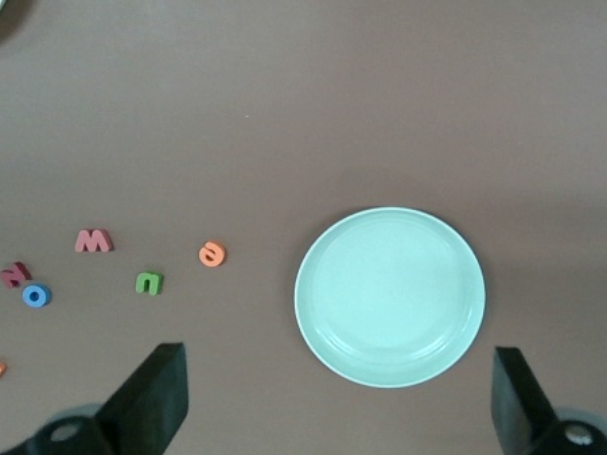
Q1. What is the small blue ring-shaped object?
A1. It is a blue letter piece shaped like an O.

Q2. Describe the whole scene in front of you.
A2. A round mint-green plate sits on a plain greyish-brown surface, with several small colourful letter-shaped pieces scattered to its left. Two dark gripper fingers reach in from the bottom corners. The plate is empty.

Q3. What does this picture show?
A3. It shows an empty pale turquoise plate and a handful of colourful letter pieces on a plain brownish-grey surface, seen from above between two black gripper fingers.

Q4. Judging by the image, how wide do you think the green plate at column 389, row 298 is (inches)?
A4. About 7.9 inches.

